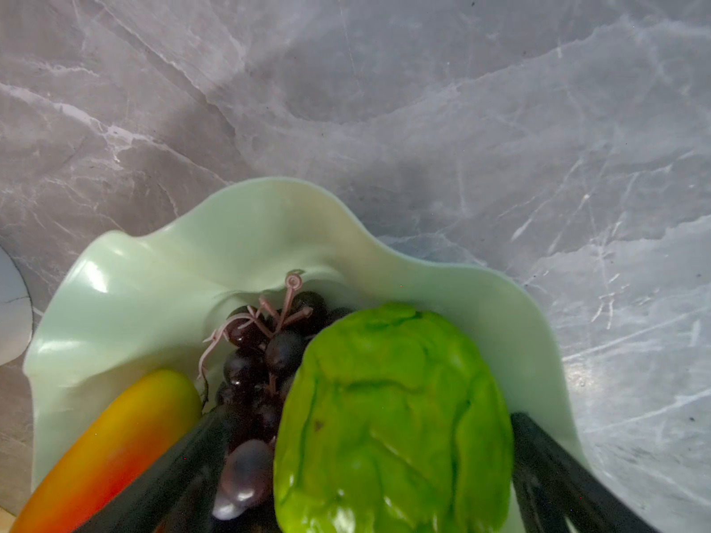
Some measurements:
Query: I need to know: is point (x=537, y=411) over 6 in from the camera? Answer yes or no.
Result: no
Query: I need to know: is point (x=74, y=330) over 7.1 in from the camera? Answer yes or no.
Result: no
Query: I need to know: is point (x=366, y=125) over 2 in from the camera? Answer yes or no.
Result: yes
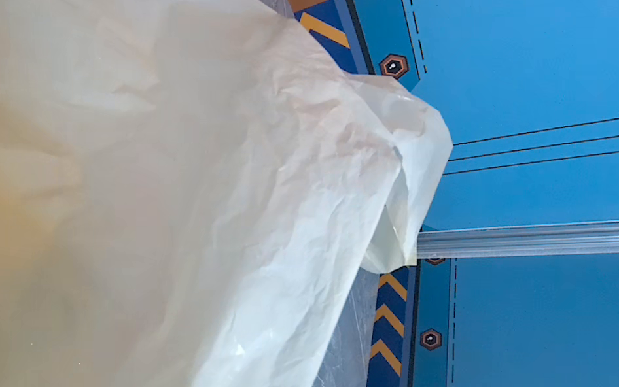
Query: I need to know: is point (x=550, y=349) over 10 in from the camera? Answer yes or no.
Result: yes
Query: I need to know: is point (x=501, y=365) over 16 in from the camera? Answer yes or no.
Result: yes
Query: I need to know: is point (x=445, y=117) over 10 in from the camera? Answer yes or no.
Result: yes
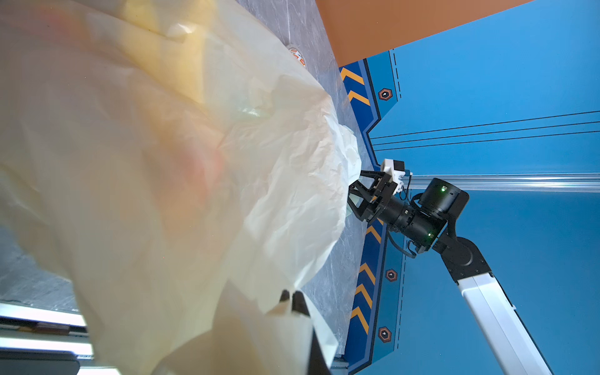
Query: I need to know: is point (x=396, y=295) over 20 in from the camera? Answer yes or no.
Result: yes
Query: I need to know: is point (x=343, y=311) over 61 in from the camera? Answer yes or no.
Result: no
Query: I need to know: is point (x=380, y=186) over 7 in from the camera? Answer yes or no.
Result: yes
